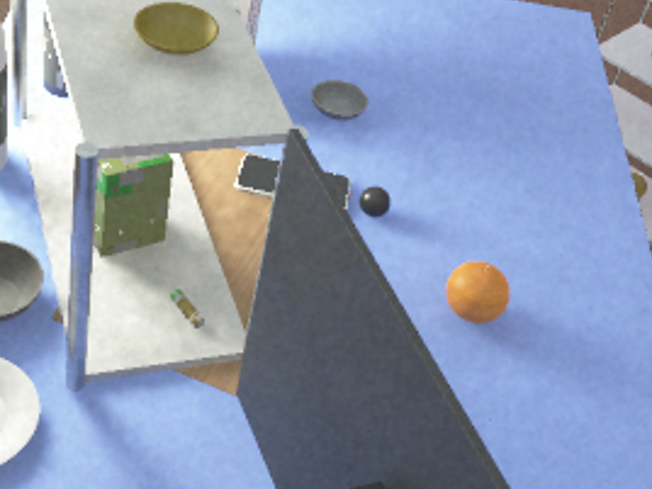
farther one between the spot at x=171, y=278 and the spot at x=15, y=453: the spot at x=171, y=278
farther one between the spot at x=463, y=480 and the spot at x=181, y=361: the spot at x=181, y=361
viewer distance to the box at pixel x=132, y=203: 47.8 inches
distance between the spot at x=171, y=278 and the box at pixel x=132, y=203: 3.9 inches
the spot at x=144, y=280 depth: 48.8 inches
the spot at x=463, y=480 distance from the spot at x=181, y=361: 21.4 inches
